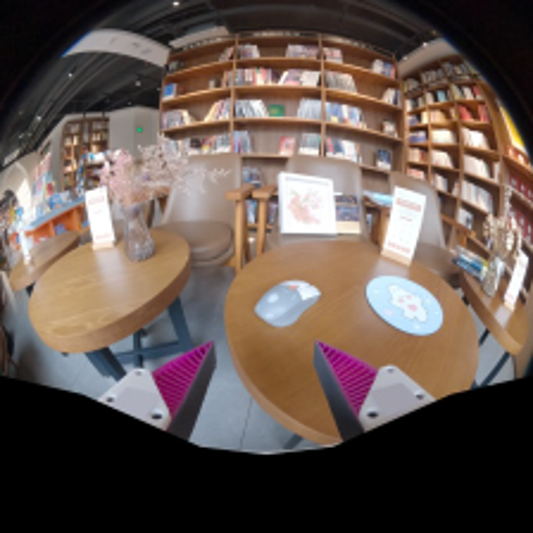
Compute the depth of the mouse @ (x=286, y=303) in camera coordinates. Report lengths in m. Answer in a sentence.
Looking through the camera, the mouse @ (x=286, y=303) is about 0.324 m away.
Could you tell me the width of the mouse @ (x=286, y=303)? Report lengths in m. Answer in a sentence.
The width of the mouse @ (x=286, y=303) is 0.059 m.
